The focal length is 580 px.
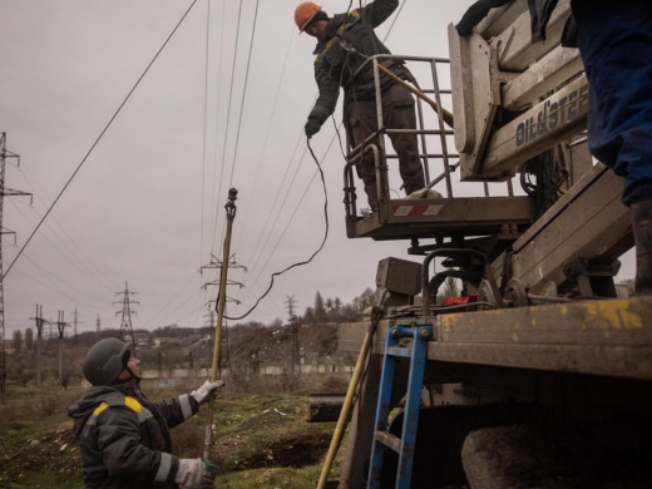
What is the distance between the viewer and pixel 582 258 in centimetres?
315

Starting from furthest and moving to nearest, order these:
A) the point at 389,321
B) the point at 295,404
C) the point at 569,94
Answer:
the point at 295,404 > the point at 389,321 > the point at 569,94

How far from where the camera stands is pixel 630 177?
5.79 ft

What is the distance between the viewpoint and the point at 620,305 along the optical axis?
1314mm

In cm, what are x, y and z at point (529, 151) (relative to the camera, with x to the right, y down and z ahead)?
(117, -54, 334)

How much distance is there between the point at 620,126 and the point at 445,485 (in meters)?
1.92

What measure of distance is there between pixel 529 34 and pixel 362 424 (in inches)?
96.6

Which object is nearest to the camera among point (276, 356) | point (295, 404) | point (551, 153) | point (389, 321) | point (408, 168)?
point (389, 321)

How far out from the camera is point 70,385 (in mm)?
47450

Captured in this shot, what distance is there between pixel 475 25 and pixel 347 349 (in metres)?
2.37

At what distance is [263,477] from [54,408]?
22.3 meters

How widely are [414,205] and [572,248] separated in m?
1.54

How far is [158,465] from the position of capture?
3712 millimetres

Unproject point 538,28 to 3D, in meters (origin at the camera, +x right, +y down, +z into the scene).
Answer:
(0.86, -0.87, 2.35)

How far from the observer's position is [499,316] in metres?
1.92

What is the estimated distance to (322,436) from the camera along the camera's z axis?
1151 cm

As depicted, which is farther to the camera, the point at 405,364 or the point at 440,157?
the point at 440,157

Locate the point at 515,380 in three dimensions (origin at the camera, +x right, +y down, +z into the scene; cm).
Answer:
(89, 64, 273)

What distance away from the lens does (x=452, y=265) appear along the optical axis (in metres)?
5.05

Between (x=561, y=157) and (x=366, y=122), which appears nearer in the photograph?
(x=561, y=157)

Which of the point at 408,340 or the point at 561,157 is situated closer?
the point at 408,340

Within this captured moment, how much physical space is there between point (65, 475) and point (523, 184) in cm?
1200

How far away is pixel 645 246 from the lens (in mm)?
1725
